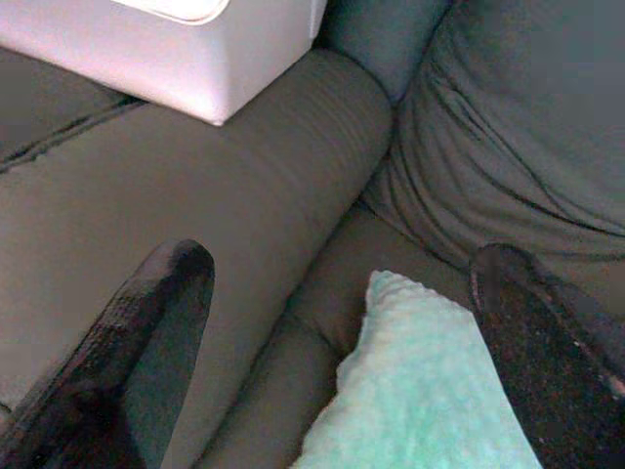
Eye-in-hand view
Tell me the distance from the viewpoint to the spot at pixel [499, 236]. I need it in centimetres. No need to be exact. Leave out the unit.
58
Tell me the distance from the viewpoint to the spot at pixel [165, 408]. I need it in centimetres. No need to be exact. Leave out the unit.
7
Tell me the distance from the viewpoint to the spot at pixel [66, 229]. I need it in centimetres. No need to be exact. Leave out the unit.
28
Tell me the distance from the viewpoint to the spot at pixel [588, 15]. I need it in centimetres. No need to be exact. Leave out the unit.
47
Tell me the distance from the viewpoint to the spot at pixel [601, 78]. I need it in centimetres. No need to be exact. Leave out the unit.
49
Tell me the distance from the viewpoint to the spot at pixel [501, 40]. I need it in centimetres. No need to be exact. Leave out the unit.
52
